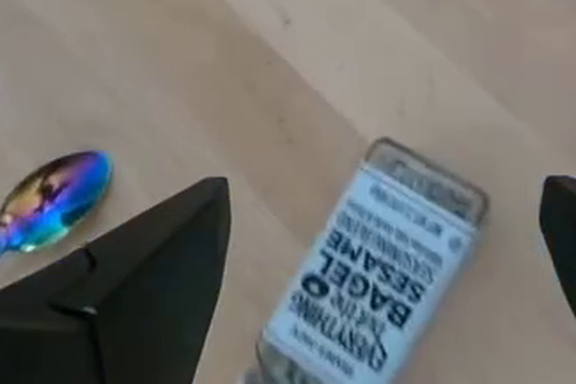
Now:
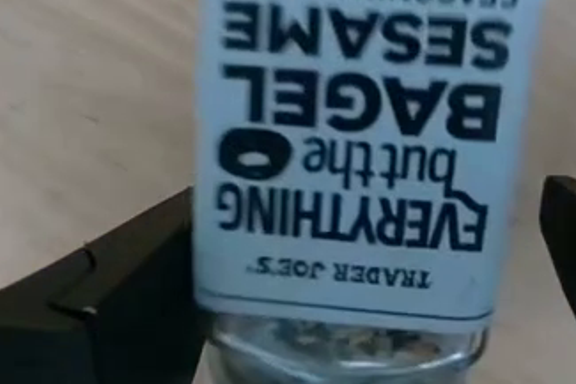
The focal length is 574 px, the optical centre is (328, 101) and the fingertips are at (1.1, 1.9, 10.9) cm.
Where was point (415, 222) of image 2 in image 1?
[358, 346]
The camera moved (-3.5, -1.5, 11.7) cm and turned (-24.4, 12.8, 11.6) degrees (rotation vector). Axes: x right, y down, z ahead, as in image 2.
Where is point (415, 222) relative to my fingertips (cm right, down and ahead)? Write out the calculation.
In image 1: (358, 346)
Lens distortion: small
Without the rotation = (358, 346) rotated by (24.4, -12.8, -11.6) degrees = (252, 92)
Disparity in x = 252 - 415 = -163 px
Pixels from centre = 252 - 328 = -76 px
Depth = (focal length * move right - pixels from centre * move ahead) / disparity = (574 * (-3.5) - (-76) * 11.7) / (-163) = (-2009 - (-889.2)) / (-163) = -1119.8 / (-163) = 6.9 cm
Right of the camera = (x - centre x) * depth / focal length = (415 - 328) * 6.9 / 574 = 1.0 cm
Down from the camera = (y - centre y) * depth / focal length = (222 - 101) * 6.9 / 574 = 1.5 cm
From the fingertips = (right, down, depth) - fingertips = (1.0, 1.5, 6.9) - (1.1, 1.9, 10.9) = (-0.1, -0.4, -4.0) cm
Would closing now pinch that exact spot? maybe
